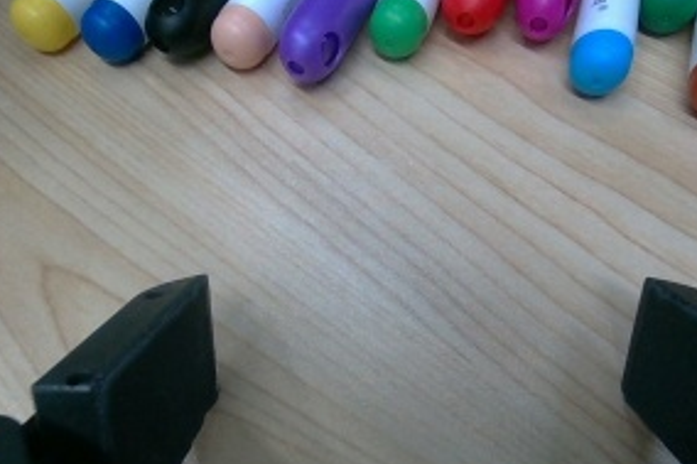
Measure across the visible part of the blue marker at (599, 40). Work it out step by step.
Real size ≈ 1.3 cm
Endpoints: (575, 37), (631, 45)
Size in pixels = √((631 − 575)² + (45 − 37)²) = 57 px
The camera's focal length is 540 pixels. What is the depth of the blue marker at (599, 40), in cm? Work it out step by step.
Distance = focal length × real size ÷ size in pixels = 540 × 1.3 ÷ 57 = 12.3 cm
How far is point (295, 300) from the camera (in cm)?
11.1
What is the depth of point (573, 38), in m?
0.147
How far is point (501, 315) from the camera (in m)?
0.109
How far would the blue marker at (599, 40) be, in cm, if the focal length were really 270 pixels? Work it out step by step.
Distance = focal length × real size ÷ size in pixels = 270 × 1.3 ÷ 57 = 6.2 cm
